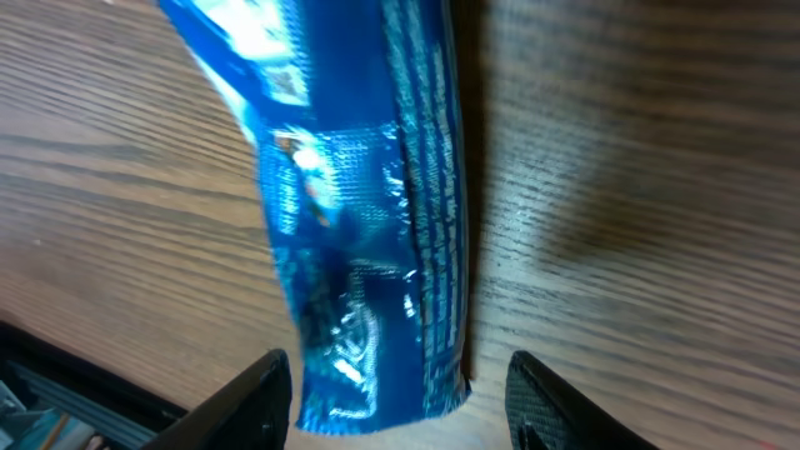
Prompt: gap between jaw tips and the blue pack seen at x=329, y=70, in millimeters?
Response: roughly 67 millimeters

